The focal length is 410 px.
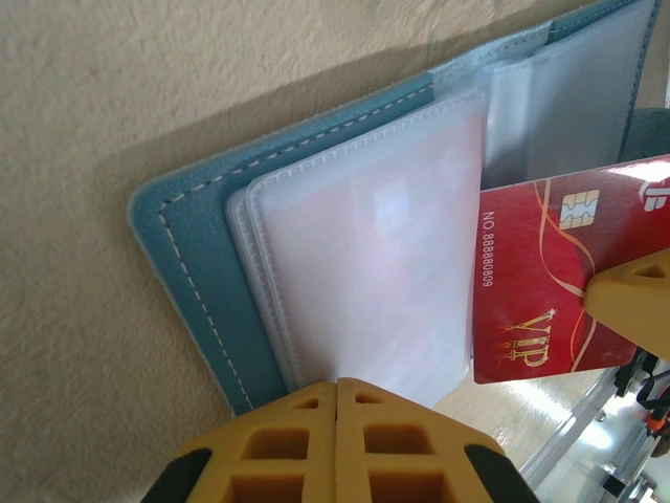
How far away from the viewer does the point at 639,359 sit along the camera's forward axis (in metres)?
0.388

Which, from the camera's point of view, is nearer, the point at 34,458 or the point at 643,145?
the point at 34,458

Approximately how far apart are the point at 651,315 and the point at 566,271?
0.075 ft

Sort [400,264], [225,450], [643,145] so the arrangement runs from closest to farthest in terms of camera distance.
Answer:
1. [225,450]
2. [400,264]
3. [643,145]

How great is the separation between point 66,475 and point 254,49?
77mm

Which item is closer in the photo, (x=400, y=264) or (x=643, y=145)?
(x=400, y=264)

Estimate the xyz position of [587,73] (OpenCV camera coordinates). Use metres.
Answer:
(0.072, -0.049, 0.113)

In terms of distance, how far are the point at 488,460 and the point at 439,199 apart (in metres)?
0.051

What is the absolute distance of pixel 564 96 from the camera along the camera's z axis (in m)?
0.111

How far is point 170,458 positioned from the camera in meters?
0.082

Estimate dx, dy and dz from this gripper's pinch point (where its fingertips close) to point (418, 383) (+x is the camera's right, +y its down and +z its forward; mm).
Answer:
(24, 4, 24)

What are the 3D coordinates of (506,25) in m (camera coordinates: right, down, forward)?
(0.041, -0.052, 0.094)

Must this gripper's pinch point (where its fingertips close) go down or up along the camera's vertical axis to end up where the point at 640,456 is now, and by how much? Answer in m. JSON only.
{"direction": "down", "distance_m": 0.316}

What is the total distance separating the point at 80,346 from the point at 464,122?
0.082 m

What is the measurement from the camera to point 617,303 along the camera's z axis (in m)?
0.113

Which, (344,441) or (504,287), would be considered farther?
(504,287)

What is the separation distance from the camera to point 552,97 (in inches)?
4.25

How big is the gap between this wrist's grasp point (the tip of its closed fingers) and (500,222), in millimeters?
59

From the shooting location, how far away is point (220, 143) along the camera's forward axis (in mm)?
63

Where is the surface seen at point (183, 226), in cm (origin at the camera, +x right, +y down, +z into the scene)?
(-2.3, -0.3, 6.2)

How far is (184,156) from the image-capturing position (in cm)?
6.1

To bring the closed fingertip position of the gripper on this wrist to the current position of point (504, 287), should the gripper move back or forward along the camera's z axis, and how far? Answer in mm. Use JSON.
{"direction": "forward", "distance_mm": 23}

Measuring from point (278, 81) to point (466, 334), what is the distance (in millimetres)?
94

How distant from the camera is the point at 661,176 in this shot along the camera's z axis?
98 mm

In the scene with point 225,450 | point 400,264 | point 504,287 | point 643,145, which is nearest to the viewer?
point 225,450

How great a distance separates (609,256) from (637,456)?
80.4 centimetres

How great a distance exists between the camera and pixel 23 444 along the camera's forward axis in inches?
2.46
